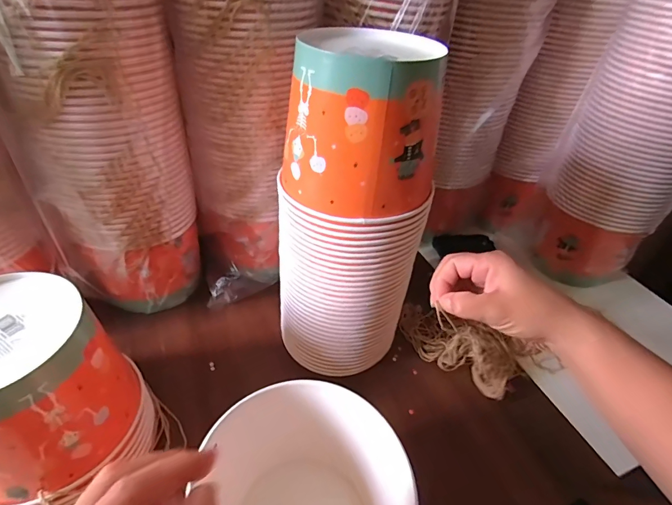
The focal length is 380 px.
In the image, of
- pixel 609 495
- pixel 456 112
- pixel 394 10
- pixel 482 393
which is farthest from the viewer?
pixel 609 495

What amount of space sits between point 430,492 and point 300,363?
0.698ft

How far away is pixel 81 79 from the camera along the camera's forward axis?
0.352 metres

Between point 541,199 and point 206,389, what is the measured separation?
0.604m

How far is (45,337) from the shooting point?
304 mm

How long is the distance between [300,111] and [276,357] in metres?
0.331

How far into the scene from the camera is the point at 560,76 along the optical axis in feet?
1.933

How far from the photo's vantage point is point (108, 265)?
0.490 m

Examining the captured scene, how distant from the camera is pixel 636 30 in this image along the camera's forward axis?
0.493m

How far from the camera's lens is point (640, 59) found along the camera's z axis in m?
0.490

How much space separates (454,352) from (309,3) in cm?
45.8

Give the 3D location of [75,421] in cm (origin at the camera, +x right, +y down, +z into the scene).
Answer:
(-21.8, 14.1, 31.9)

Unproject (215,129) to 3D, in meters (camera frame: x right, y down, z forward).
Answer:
(-0.145, -0.147, 0.460)

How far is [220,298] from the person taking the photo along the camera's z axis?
0.588m

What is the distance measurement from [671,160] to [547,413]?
15.24 inches

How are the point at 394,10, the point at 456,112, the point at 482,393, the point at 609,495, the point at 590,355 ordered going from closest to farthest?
the point at 590,355 < the point at 394,10 < the point at 482,393 < the point at 456,112 < the point at 609,495

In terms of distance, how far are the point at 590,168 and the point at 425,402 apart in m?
0.452

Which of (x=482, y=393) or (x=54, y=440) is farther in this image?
(x=482, y=393)

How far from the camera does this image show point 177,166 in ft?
1.552

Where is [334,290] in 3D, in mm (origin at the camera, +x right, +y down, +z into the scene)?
(-2, 45, 456)

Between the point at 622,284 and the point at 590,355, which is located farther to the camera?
the point at 622,284

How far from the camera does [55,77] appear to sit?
0.347 m

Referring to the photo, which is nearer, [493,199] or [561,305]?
[561,305]
